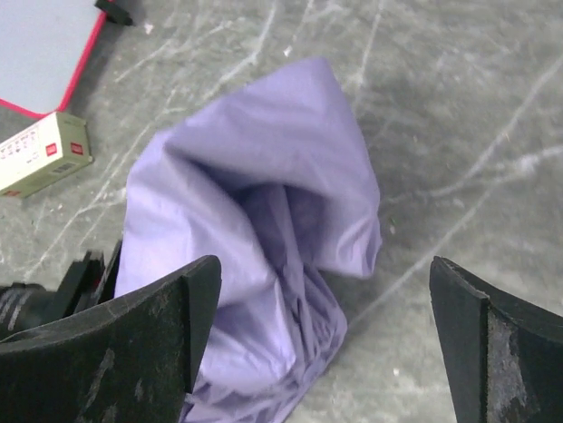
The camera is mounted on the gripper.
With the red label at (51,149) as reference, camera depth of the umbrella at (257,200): closer.
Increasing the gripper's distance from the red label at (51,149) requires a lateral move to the right.
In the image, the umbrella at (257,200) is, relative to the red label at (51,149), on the right.
